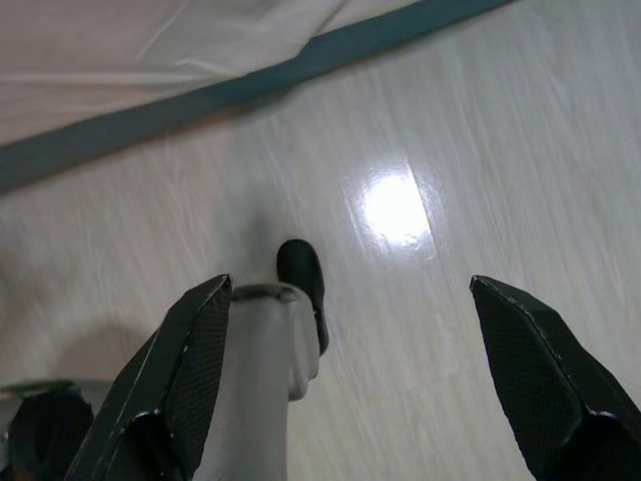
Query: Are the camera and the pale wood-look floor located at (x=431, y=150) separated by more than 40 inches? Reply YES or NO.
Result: NO
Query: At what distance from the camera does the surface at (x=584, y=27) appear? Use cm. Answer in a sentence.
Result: The surface at (x=584, y=27) has a depth from the camera of 62 centimetres.
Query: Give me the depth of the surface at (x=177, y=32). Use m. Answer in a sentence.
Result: The surface at (x=177, y=32) has a depth from the camera of 0.34 metres.
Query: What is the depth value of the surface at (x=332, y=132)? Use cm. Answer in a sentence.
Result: From the lens, the surface at (x=332, y=132) is about 64 centimetres away.
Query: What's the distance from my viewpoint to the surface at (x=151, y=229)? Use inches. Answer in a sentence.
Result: The distance between the lens and the surface at (x=151, y=229) is 26 inches.
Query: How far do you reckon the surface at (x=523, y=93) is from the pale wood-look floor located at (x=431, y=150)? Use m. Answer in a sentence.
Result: Going straight from the surface at (x=523, y=93) to the pale wood-look floor located at (x=431, y=150) covers 0.17 metres.
